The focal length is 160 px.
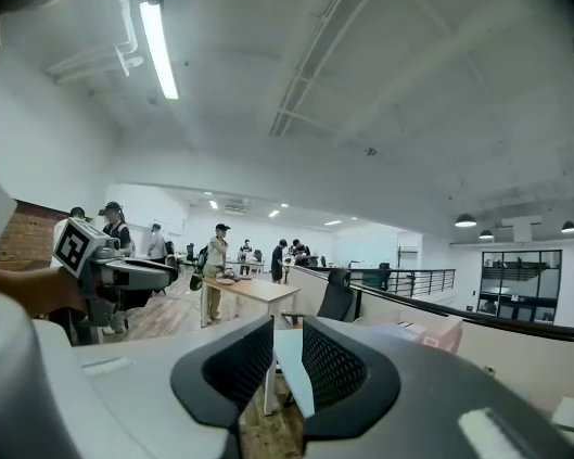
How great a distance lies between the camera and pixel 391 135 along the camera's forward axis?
2.52m

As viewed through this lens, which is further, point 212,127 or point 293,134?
point 293,134

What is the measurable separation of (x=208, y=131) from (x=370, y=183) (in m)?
3.45

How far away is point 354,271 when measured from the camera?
131.70 inches

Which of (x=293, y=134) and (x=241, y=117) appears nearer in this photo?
(x=241, y=117)

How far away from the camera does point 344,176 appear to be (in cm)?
323.3

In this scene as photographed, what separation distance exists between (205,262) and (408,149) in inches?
171.62

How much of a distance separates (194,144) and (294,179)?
1.87 m

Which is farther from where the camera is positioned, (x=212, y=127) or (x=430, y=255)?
(x=430, y=255)

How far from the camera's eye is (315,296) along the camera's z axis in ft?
6.24

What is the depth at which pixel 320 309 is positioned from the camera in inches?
58.96

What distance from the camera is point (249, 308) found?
2.93 metres

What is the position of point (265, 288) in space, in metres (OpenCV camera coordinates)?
(-0.284, 0.764, 2.045)

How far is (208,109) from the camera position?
2233 millimetres

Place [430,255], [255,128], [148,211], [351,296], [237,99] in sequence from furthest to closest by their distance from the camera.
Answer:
[430,255] > [148,211] > [255,128] > [237,99] > [351,296]

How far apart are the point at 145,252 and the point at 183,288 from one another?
4.533ft

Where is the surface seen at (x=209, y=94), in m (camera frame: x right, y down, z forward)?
(-1.158, -2.048, 1.953)

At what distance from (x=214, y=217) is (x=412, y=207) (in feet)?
19.52

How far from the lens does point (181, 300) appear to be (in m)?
2.89

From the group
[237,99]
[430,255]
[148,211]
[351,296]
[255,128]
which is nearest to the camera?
[351,296]

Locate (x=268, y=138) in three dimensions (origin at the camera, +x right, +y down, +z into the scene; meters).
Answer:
(-0.341, -1.697, 2.827)

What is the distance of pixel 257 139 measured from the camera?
276.6 centimetres

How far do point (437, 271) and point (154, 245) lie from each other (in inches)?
330.68
